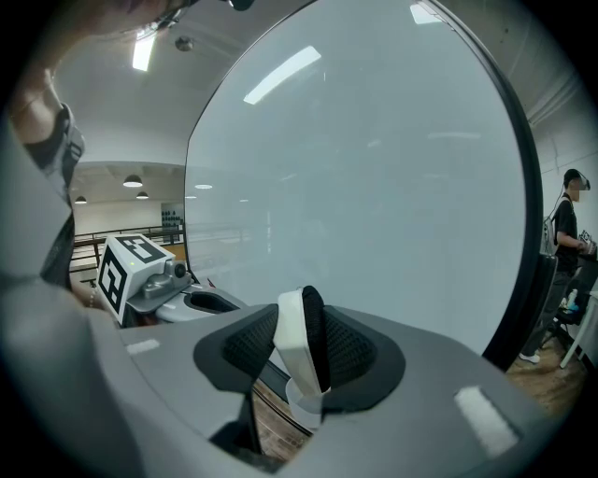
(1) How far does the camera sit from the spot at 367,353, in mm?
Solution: 56 millimetres
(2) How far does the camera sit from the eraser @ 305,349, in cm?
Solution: 8.6 centimetres
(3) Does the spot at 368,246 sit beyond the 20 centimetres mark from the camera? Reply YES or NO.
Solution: NO
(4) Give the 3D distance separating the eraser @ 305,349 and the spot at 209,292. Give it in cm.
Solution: 14.4 centimetres
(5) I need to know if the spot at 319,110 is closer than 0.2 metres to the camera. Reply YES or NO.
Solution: YES
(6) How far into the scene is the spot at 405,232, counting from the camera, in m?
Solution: 0.099 metres
